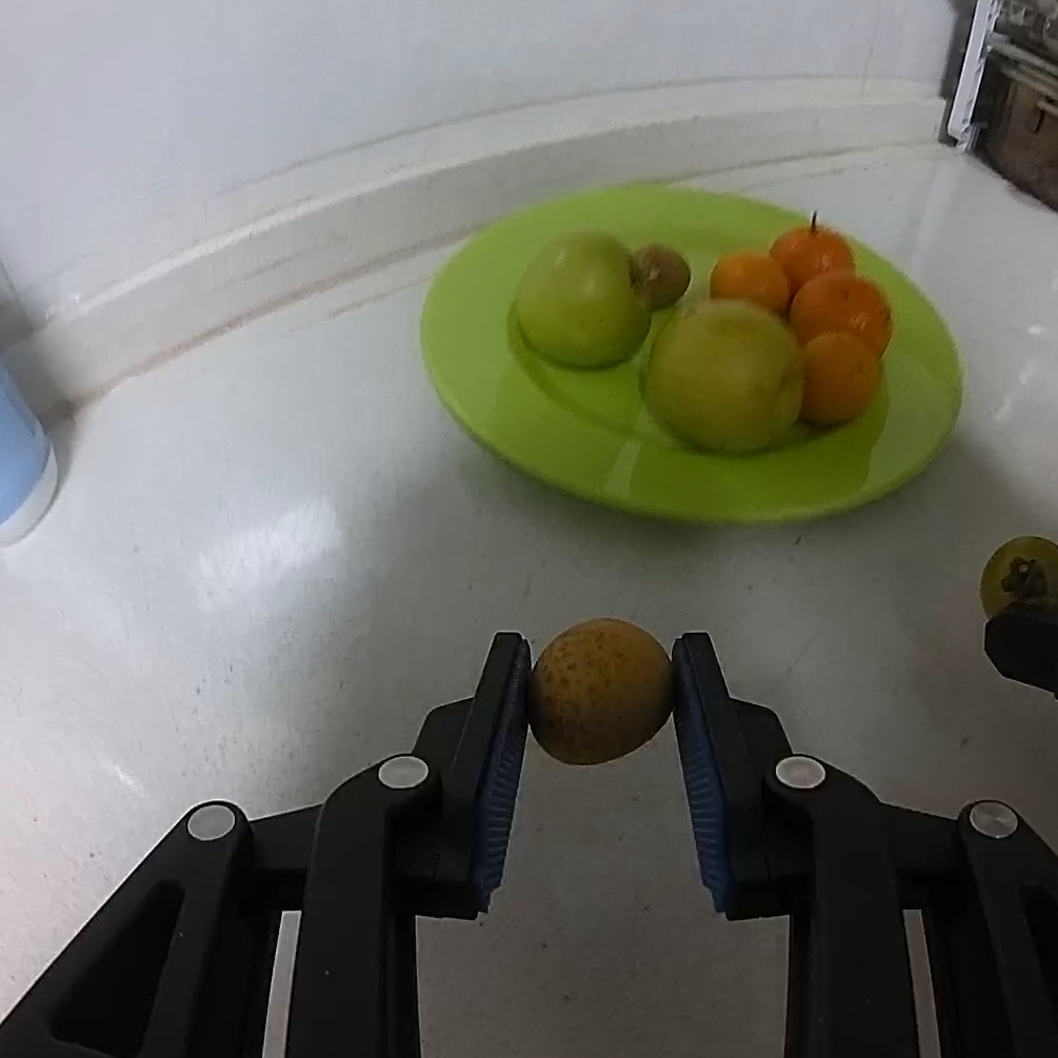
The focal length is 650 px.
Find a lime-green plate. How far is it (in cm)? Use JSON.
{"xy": [912, 403], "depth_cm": 22.6}
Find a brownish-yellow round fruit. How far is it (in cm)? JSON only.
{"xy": [596, 703], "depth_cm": 10.8}
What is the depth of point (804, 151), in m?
0.427
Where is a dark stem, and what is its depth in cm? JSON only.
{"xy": [1029, 578], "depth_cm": 12.8}
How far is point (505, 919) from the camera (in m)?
0.129
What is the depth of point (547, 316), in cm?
22.2
